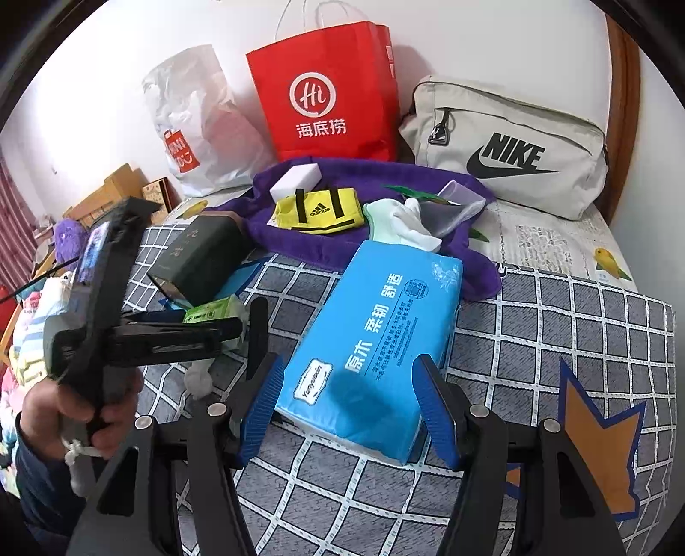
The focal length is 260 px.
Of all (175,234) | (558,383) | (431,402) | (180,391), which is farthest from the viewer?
(175,234)

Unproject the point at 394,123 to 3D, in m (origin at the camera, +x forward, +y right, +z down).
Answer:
(0.386, 0.081, -0.291)

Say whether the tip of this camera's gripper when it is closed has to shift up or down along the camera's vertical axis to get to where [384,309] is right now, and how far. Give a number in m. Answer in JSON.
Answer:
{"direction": "up", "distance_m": 0.024}

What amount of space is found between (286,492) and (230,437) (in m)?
0.130

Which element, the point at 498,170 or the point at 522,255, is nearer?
the point at 522,255

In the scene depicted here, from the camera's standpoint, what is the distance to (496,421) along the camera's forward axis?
67 mm

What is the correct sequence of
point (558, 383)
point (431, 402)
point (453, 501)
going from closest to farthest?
point (431, 402)
point (453, 501)
point (558, 383)

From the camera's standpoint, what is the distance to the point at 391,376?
0.141 metres

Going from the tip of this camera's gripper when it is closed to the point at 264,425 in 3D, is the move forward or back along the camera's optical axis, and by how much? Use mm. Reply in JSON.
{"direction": "back", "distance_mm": 44}

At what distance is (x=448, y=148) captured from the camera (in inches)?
12.72

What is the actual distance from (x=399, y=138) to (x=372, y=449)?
1.549ft

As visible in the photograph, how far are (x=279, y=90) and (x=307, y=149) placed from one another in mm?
128

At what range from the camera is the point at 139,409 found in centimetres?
19.6

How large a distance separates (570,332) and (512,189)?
8.92 inches

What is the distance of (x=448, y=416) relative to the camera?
0.073m

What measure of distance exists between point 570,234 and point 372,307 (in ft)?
1.089

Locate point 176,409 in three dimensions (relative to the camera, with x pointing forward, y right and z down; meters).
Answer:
(0.196, -0.166, 0.115)

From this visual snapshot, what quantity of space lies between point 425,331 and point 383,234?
126 millimetres

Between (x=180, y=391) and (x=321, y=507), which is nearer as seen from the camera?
(x=321, y=507)

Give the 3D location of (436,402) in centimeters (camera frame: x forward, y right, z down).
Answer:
(8.4, 3.1, 4.0)

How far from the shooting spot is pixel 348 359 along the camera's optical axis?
15.2 centimetres

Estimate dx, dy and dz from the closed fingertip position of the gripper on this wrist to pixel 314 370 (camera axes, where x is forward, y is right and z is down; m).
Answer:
(0.022, -0.021, 0.011)

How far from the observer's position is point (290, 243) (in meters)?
0.288

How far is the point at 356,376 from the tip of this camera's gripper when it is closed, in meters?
0.019

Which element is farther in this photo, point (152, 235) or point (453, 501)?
point (152, 235)

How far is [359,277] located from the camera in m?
0.196

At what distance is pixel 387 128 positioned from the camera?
0.368 m
